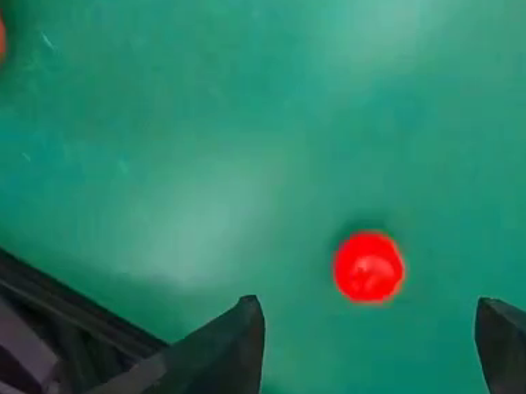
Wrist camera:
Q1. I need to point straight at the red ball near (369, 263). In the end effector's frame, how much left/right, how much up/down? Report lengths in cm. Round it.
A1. Go 1 centimetre right and 2 centimetres down.

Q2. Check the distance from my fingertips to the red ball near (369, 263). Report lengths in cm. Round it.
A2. About 9 centimetres straight-line.

